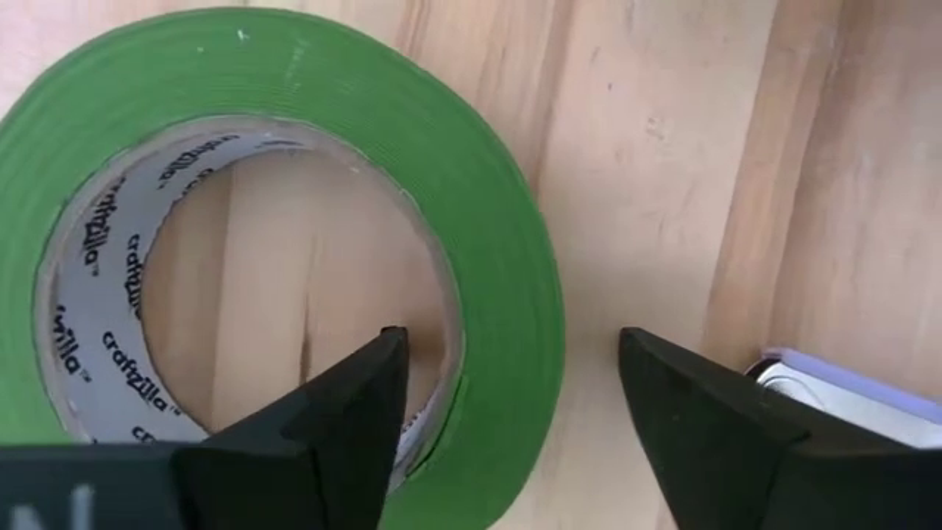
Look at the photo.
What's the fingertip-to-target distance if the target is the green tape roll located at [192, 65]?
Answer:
85 millimeters.
